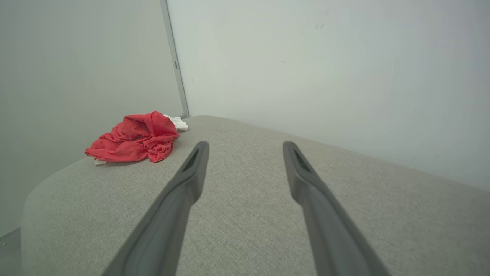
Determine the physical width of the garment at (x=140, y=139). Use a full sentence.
The garment at (x=140, y=139) is approximately 9.6 cm in width.
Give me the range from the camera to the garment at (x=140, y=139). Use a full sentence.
The distance from the camera to the garment at (x=140, y=139) is 40.5 cm.
